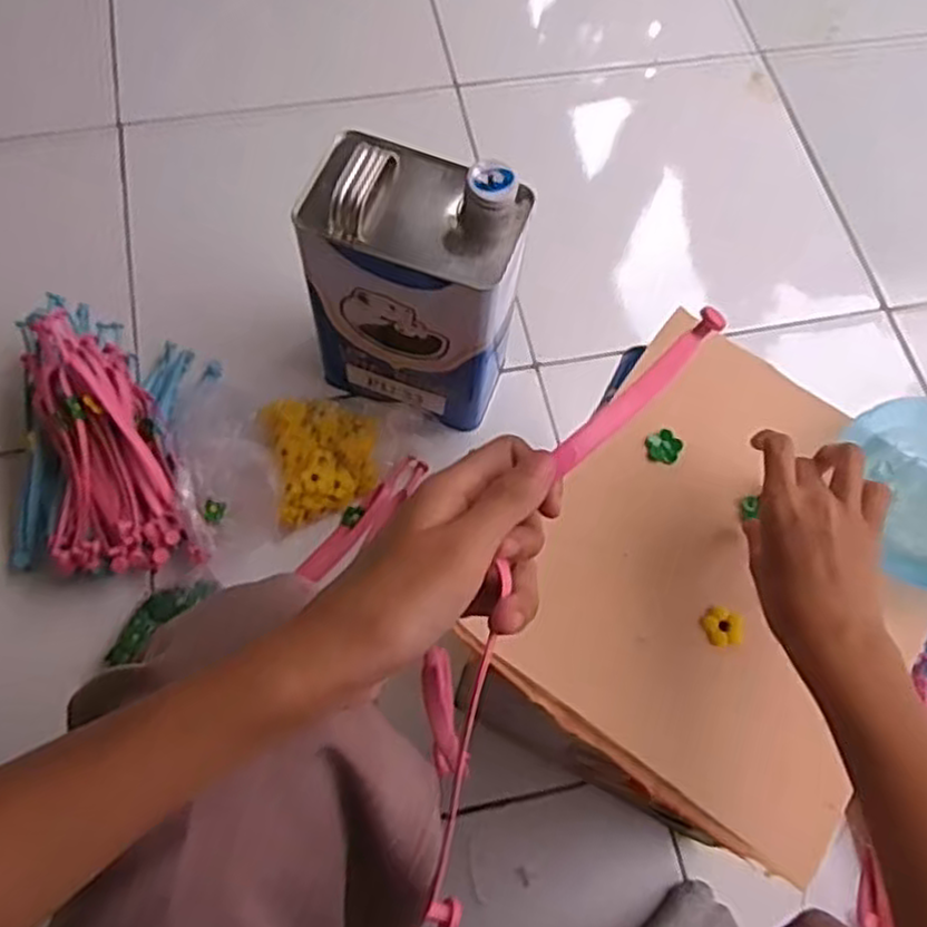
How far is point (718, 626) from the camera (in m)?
0.491
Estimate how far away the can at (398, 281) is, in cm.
70.6
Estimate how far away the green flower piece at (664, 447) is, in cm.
53.5
